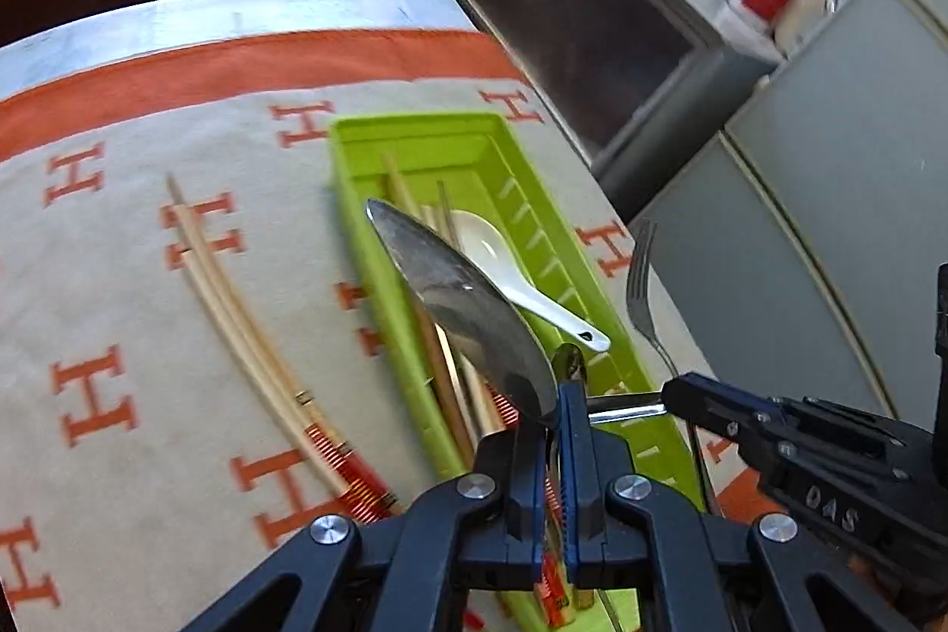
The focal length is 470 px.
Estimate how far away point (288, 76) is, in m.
0.290
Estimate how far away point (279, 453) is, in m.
0.180
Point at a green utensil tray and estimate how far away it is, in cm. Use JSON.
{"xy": [471, 152], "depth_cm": 31.1}
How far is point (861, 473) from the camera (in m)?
0.117
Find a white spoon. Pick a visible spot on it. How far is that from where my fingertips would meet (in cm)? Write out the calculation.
Where the fingertips would meet: pixel (541, 400), depth ≈ 13.1 cm
White spoon: pixel (484, 244), depth ≈ 27.7 cm
Forward = object depth − fingertip depth = 27.7 − 13.1 = 14.6 cm
Right of the fingertips ≈ -3.5 cm
Down from the fingertips ≈ -5.5 cm
Distance = √(forward² + right² + down²) = √(14.6² + (-3.5)² + (-5.5)²) = 16.0 cm
